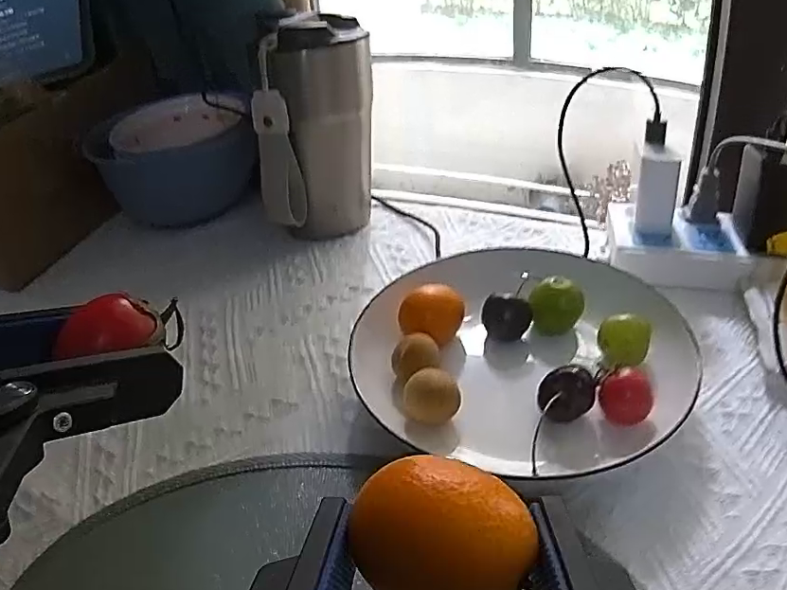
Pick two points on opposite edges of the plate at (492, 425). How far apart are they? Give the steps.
True size ≈ 17.6 cm
Edge pixels: (349, 364), (701, 364)
Size in the image = 701 - 349 = 352 px
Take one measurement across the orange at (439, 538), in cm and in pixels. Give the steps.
True size ≈ 3.5 cm
Edge pixels: (358, 495), (521, 583)
Size in the image = √((521 - 358)² + (583 - 495)²) = 185 px
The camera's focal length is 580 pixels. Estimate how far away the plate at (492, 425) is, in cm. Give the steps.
Depth = focal length × true size / size in the image = 580 × 17.6 / 352 = 29.0 cm
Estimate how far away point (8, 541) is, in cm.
22.7
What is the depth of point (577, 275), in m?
0.345
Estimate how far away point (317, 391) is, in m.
0.311
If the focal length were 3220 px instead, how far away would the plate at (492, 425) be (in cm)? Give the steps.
Depth = focal length × true size / size in the image = 3220 × 17.6 / 352 = 161.0 cm
